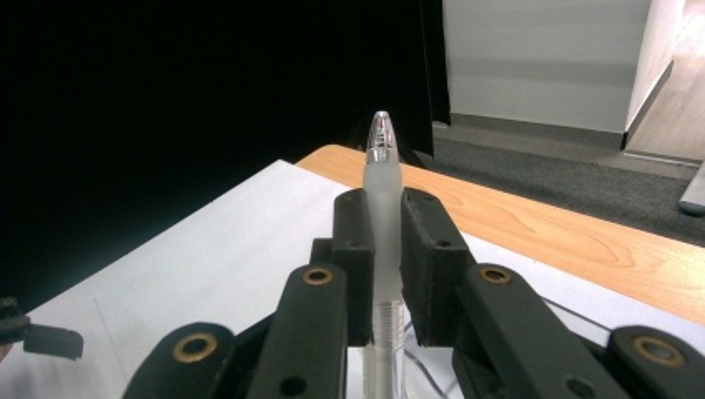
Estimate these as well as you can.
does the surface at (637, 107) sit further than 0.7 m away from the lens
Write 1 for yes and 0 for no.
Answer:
1
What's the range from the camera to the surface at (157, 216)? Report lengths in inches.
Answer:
36.4 in
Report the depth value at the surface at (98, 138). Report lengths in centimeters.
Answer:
78.7 cm
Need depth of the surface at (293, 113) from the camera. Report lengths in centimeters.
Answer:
119.6 cm
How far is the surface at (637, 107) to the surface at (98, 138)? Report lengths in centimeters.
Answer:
180.2 cm
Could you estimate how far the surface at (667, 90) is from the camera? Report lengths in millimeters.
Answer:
1674 mm
